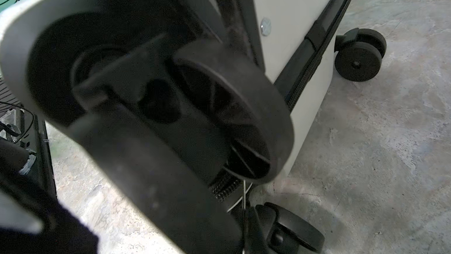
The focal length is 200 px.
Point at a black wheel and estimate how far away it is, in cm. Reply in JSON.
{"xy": [358, 62], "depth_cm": 27.2}
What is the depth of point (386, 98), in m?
0.26
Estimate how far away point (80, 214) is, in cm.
27.3
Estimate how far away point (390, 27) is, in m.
0.35
